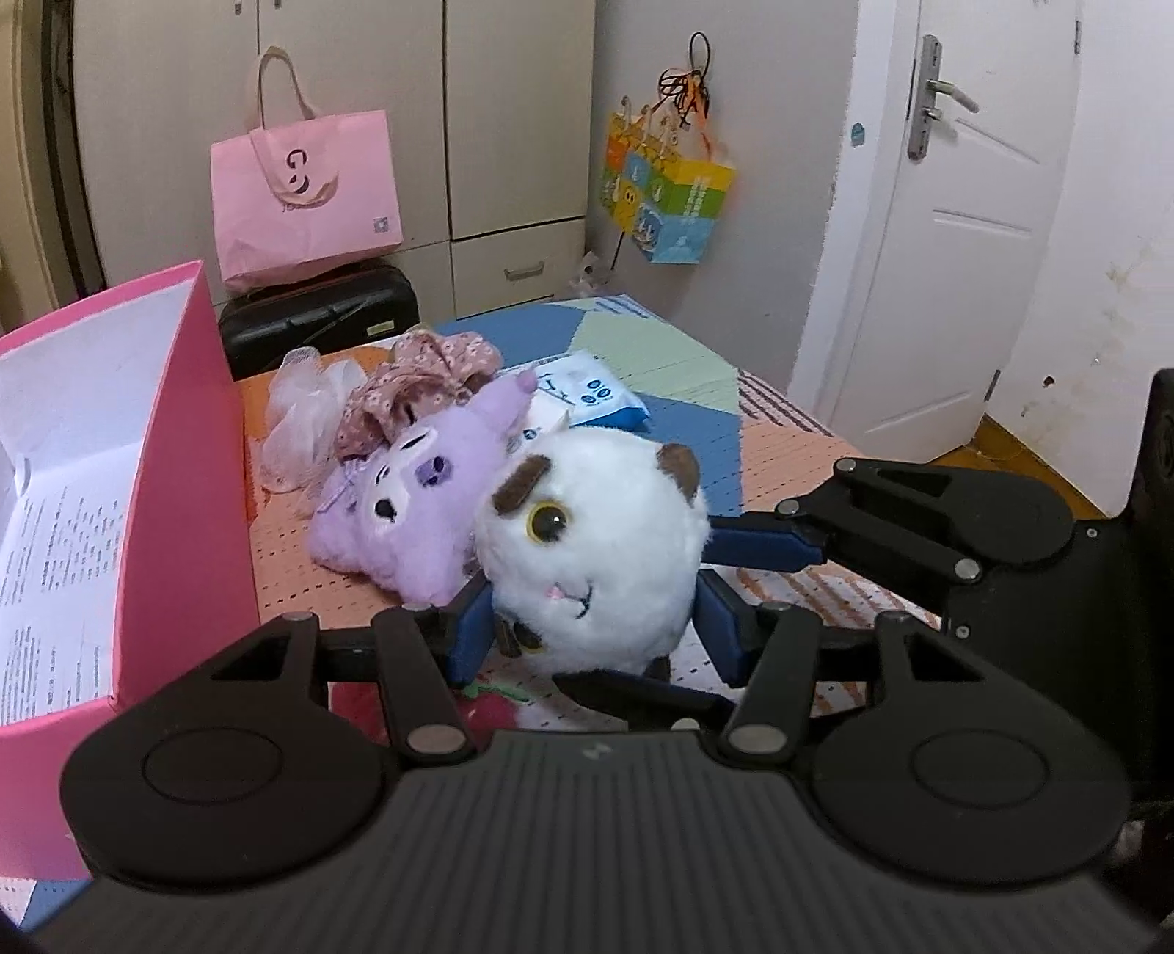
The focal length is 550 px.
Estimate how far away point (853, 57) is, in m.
0.530
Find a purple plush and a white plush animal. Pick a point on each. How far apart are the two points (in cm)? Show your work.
Purple plush: at (393, 518), depth ≈ 18.1 cm
White plush animal: at (593, 534), depth ≈ 12.6 cm
Gap across the image ≈ 6.9 cm
Depth gap = 18.1 − 12.6 = 5.5 cm
Straight-line distance = √(gap across the image² + depth gap²) = √(6.9² + 5.5²) = 8.8 cm
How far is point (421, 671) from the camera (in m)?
0.078
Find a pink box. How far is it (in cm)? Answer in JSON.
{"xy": [156, 597], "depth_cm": 9.8}
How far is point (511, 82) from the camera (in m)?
0.906
